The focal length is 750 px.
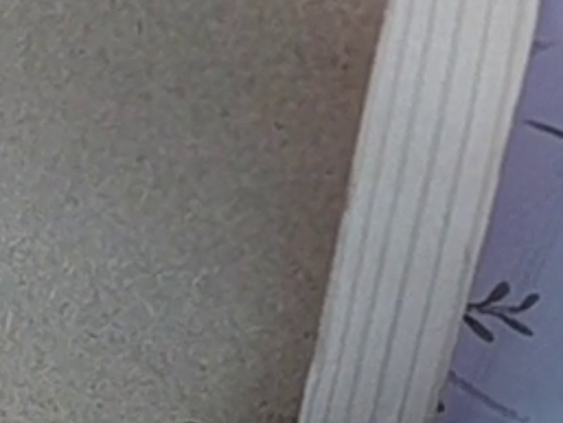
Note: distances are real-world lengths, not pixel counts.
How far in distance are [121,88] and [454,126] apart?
43 millimetres

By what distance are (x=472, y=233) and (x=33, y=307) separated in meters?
0.065

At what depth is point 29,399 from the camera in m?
0.108

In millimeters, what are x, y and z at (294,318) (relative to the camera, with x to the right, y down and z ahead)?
(2, 13, 92)

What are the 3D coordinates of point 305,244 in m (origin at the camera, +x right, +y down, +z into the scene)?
(0.003, 0.004, 0.090)

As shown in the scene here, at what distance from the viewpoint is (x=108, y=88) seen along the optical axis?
90 mm

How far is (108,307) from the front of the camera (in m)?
0.100

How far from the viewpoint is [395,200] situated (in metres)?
0.071

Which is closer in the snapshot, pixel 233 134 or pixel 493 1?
pixel 493 1

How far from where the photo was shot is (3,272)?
4.10 inches

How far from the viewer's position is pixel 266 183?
0.089 meters

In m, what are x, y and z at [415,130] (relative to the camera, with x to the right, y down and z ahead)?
(0.012, -0.008, 0.069)

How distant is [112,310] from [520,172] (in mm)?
56

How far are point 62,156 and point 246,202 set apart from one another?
0.026 m

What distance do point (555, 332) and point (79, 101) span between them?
0.219ft

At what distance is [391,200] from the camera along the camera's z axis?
0.071 meters

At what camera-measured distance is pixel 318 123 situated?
86mm

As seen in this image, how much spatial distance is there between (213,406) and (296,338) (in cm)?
1.6

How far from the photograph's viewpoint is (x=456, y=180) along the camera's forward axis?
6.9 centimetres

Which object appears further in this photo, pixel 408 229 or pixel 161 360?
pixel 161 360

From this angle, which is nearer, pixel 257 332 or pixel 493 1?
pixel 493 1
